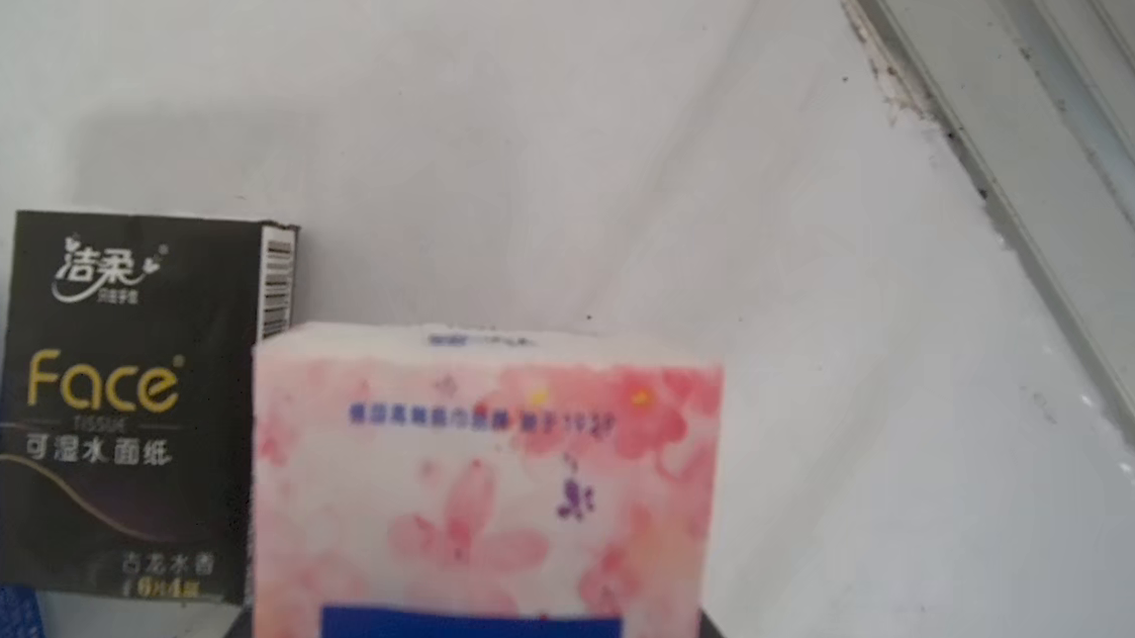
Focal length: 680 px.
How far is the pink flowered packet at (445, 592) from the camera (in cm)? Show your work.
Physical size ≈ 4.6 cm
Opposite edges: (252, 589), (699, 596)
Apparent size = √((699 - 252)² + (596 - 589)²) = 447 px
Depth = focal length × physical size / apparent size = 680 × 4.6 / 447 = 7.0 cm
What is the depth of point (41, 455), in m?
0.116
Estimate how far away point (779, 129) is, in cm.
13.8
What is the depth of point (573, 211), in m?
0.137
